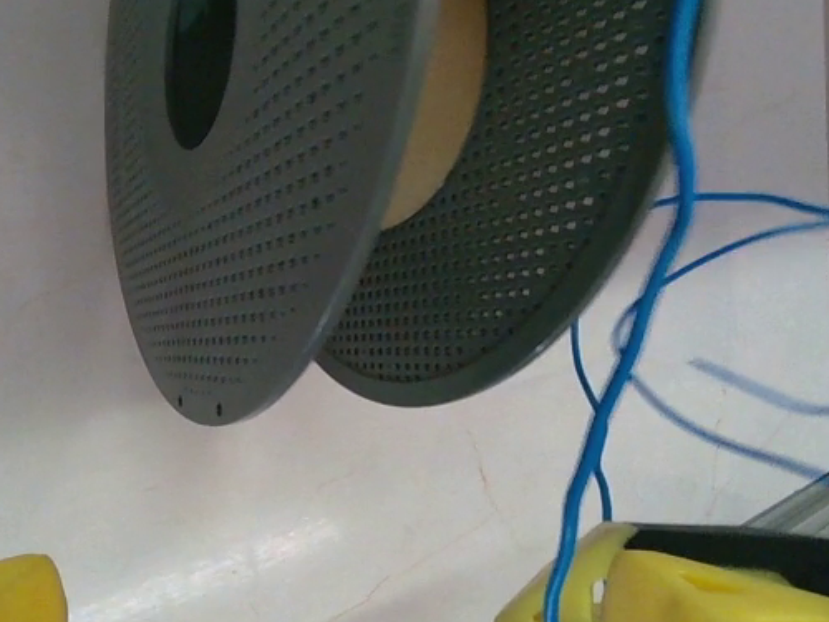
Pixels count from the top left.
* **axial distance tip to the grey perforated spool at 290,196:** 5.2 cm
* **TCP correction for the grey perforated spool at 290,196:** 0.8 cm left and 4.4 cm up
